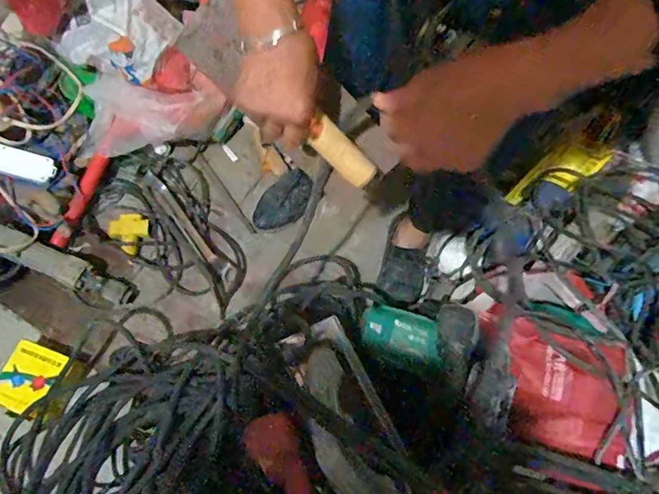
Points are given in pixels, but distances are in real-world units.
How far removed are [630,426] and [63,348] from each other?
2.888 ft

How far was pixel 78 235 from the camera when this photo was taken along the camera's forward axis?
2.745 feet

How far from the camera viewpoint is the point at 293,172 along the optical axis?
90.2 centimetres

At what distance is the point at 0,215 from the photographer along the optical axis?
2.559 ft

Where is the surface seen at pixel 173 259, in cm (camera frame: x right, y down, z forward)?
(-32.0, 2.7, 86.5)

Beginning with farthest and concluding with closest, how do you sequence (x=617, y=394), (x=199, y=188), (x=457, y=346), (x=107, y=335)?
(x=199, y=188) → (x=107, y=335) → (x=457, y=346) → (x=617, y=394)

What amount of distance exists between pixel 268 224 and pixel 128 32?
17.15 inches

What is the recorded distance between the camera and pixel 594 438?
0.57 m

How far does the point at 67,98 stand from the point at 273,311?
0.68 m

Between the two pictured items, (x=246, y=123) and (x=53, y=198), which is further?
(x=246, y=123)

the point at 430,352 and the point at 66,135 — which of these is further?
the point at 66,135

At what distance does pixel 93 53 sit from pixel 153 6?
147 mm

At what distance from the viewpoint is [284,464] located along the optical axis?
0.68 m

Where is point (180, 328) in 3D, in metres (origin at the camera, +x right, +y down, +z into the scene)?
(-0.288, 0.158, 0.815)

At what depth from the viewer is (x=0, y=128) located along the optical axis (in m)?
0.80

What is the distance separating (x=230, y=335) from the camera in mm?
807

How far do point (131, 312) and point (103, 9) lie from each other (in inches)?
22.28

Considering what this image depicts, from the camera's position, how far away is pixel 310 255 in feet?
2.95

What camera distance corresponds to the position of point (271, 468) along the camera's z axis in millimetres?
677

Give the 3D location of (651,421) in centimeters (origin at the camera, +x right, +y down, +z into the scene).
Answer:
(39.4, 21.5, 57.1)

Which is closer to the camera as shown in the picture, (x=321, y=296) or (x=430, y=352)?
(x=430, y=352)

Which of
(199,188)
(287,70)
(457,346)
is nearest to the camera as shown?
(287,70)

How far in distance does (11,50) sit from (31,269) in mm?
565
